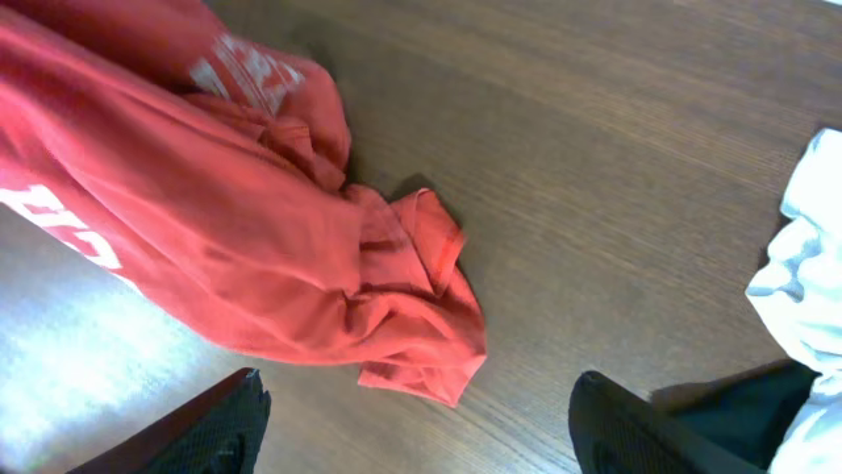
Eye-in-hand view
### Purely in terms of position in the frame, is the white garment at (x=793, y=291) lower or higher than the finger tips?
higher

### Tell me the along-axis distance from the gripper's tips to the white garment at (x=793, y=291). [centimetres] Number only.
19.1

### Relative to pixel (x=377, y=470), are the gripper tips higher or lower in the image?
higher

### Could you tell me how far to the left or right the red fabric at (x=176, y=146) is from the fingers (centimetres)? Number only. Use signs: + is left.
13.5

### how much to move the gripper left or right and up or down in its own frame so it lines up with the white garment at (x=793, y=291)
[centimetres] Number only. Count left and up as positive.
(-27.0, -9.1)

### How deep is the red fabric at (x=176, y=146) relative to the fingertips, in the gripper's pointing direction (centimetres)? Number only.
16.3

